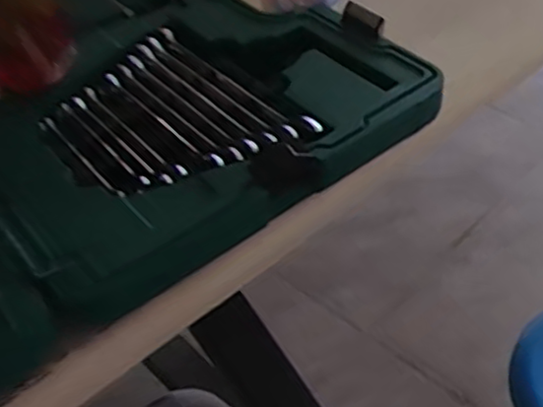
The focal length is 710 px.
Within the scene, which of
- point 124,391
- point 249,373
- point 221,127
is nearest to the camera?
point 221,127

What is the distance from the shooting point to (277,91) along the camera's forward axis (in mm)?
643

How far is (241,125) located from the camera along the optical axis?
611mm

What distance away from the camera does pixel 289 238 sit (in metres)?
0.56

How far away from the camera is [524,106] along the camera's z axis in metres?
1.66

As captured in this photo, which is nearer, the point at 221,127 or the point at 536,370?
the point at 221,127

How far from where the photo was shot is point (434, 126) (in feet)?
2.09

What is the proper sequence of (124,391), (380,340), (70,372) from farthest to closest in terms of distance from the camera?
(380,340) > (124,391) > (70,372)

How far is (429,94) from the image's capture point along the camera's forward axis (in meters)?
0.60

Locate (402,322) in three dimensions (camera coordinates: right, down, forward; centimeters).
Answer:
(26.6, 24.2, 142.6)

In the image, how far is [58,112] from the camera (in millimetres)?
658

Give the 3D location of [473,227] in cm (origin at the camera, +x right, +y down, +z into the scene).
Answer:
(45.2, 5.3, 156.1)

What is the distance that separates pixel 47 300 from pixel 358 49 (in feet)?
1.21

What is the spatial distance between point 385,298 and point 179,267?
102.0cm

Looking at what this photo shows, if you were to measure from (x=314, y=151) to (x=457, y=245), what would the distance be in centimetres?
106.8

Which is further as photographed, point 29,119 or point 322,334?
point 322,334

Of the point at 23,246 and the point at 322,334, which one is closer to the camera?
the point at 23,246

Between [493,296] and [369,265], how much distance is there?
0.28m

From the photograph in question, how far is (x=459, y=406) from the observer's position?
1.30 m

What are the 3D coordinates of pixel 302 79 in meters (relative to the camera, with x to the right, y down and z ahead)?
(0.028, -0.115, 0.653)

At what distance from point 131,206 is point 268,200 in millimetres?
103

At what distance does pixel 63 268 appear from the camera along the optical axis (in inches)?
19.29

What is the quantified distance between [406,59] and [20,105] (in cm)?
36.1
